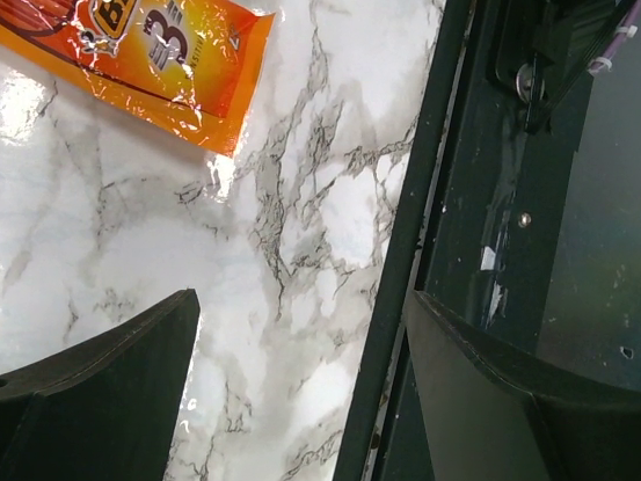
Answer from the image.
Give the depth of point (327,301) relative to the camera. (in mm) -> 259 mm
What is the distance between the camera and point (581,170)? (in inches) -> 14.5 in
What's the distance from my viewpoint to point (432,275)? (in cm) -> 30.0 cm
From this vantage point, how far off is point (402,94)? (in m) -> 0.279 m
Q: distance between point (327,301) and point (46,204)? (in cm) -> 14.7 cm
